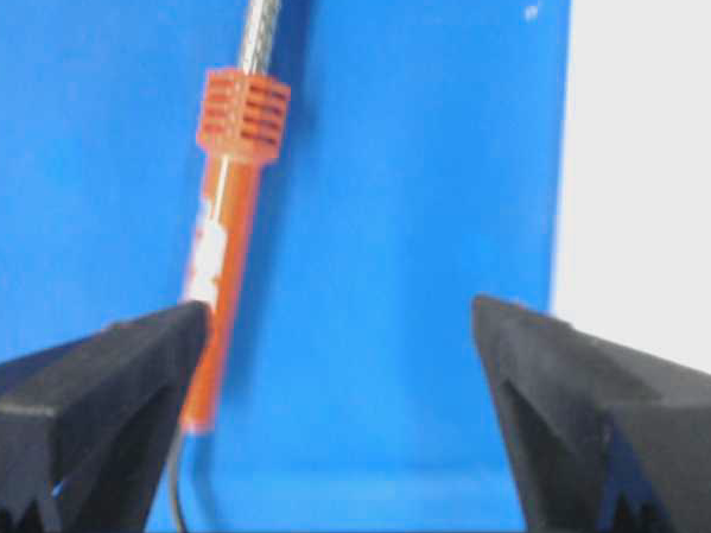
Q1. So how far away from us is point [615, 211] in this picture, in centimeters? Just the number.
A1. 25

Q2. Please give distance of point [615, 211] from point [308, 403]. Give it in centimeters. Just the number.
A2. 12

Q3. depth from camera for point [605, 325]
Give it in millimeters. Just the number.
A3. 256

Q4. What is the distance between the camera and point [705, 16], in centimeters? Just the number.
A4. 25

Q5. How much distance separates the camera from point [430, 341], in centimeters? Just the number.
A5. 25

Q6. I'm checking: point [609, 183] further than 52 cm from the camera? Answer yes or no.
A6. no

